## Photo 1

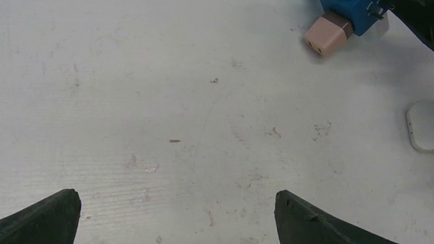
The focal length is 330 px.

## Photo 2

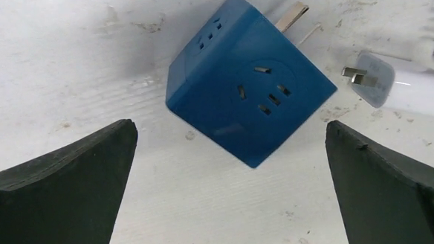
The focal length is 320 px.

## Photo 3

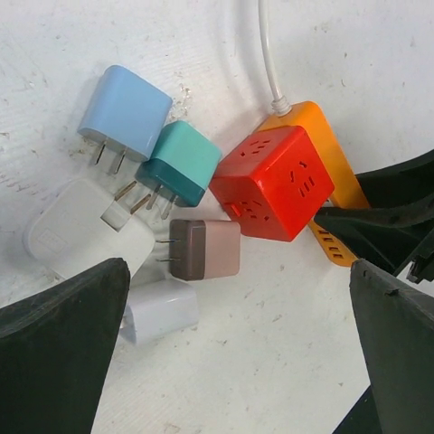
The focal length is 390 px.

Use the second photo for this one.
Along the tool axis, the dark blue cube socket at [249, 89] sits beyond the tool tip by 0.010 m.
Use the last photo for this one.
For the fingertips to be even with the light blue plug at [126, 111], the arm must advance 0.112 m.
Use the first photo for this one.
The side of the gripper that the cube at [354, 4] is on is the right.
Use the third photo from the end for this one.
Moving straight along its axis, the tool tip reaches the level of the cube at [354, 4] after 0.298 m.
